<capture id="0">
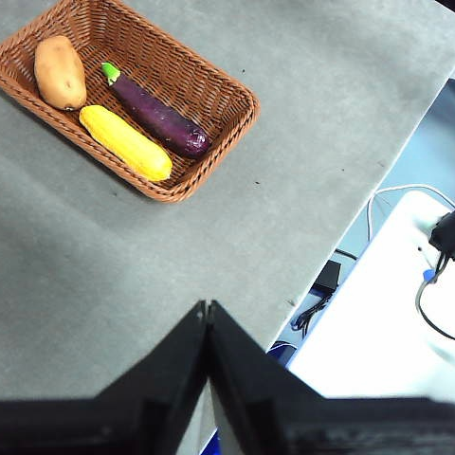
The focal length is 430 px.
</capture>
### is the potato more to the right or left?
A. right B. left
B

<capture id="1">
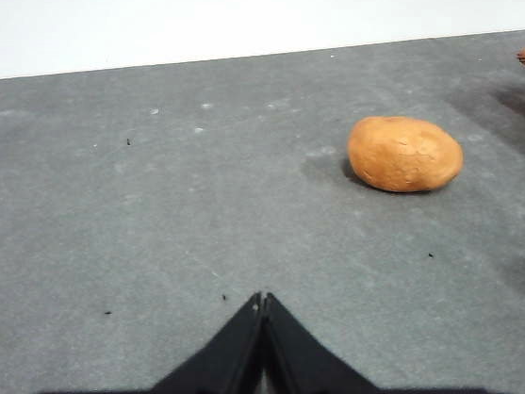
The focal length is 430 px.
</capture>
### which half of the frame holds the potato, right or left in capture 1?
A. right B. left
A

